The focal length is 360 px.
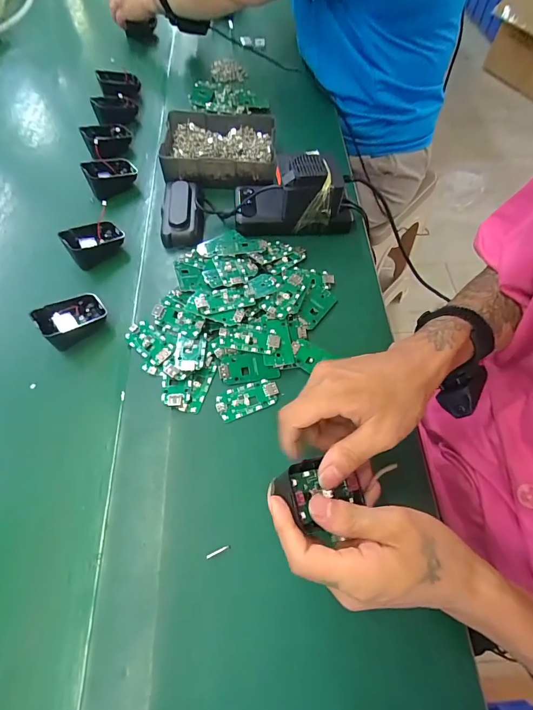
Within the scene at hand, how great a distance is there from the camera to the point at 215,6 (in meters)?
0.627

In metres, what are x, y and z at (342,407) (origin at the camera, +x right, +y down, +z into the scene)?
(0.055, 0.038, 0.262)

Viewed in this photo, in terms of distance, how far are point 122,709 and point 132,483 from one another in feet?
0.511

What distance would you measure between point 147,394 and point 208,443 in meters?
0.081

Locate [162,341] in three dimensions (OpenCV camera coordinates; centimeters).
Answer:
(-11.4, -1.4, 39.6)

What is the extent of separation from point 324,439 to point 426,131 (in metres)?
0.694

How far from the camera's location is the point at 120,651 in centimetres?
27.6

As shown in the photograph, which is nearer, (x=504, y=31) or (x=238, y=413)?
(x=238, y=413)

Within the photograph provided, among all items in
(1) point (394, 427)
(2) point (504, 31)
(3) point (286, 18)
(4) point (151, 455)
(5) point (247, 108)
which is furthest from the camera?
(2) point (504, 31)

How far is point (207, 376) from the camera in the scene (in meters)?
0.385

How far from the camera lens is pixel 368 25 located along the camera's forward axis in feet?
1.999

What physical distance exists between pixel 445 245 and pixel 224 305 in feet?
4.968

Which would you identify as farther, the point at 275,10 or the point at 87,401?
the point at 275,10

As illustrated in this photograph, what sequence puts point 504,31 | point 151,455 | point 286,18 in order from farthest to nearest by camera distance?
point 504,31
point 286,18
point 151,455

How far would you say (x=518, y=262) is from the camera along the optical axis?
1.104 ft

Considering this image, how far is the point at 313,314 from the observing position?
1.397ft

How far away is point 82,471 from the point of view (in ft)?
1.172

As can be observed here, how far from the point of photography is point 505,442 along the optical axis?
396 mm

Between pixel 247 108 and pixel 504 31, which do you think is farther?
pixel 504 31

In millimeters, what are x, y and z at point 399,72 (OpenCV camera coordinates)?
(237, -503, 646)

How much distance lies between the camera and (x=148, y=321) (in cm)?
41.1

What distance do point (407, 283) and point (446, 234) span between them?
54.2cm

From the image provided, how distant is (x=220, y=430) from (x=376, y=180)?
2.021ft
